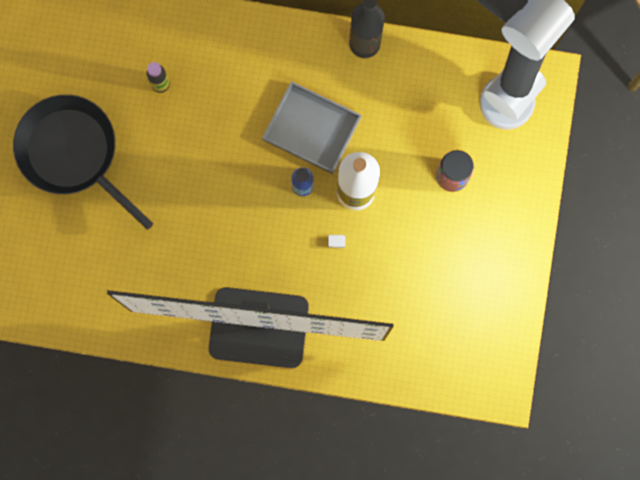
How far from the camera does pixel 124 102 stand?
3.202 metres

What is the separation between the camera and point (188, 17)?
3.235m

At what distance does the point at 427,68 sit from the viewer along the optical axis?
321.8 cm

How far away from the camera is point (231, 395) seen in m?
3.916

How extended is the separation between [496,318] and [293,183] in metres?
0.566

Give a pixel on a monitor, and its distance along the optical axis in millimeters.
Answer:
[255, 324], 2993 millimeters

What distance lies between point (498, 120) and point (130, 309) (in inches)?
37.86

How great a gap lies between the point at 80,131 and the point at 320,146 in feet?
1.867

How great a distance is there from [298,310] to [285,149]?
0.380 meters

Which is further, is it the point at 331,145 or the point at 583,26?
the point at 583,26

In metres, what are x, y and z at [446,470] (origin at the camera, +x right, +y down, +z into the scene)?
(0.365, 0.665, 3.885)

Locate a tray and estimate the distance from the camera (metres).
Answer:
[311,127], 3.192 metres

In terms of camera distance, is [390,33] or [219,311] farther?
[390,33]

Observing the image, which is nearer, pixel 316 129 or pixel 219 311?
pixel 219 311

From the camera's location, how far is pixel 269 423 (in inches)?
153.69

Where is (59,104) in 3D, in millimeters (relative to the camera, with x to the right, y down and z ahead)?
(-615, -320, 3179)

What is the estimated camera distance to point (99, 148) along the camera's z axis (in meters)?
3.181

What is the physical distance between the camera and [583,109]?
405.1 centimetres

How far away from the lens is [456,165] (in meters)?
3.053
